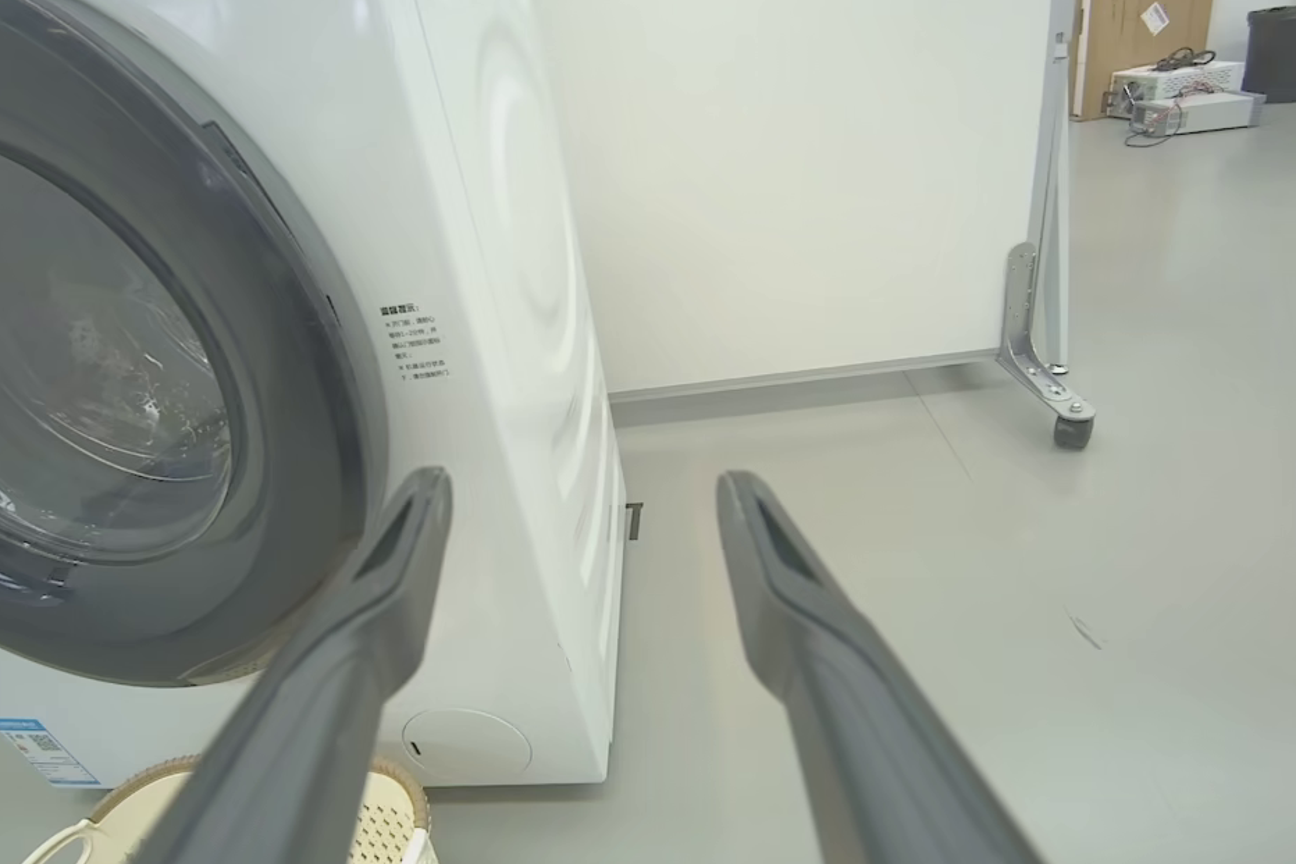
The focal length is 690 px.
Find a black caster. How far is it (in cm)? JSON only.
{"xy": [1074, 432], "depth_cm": 82.4}
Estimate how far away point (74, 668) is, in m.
0.474
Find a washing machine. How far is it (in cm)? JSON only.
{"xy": [103, 438], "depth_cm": 46.7}
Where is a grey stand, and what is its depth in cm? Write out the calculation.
Position in the image: (1018, 359)
Opposite edges: (1007, 275), (1069, 448)
Size in pixels = √((1069 - 1007)² + (448 - 275)²) = 184 px
Real size ≈ 23.9 cm
Distance from the camera = focal length · real size / size in pixels = 690 · 23.9 / 184 = 89.6 cm
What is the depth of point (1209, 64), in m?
2.074
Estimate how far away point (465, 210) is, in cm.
36.0
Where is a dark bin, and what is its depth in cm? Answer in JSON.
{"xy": [1289, 28], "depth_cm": 193.6}
